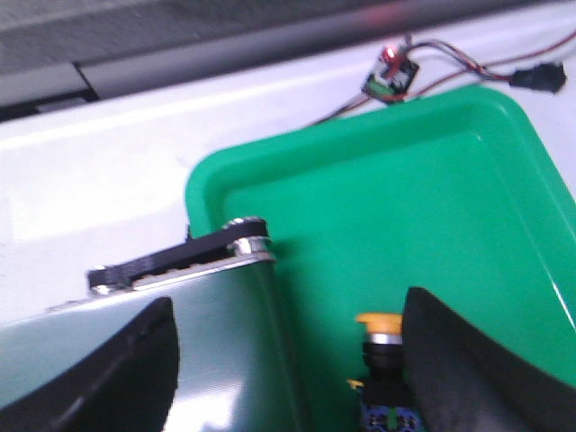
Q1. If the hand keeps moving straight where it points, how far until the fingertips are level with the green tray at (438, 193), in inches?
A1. 8.8

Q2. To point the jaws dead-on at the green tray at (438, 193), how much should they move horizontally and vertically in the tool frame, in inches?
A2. right: 4.4, then down: 1.6

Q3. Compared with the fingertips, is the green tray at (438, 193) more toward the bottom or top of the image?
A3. top

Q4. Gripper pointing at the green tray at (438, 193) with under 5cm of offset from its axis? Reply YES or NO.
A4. NO

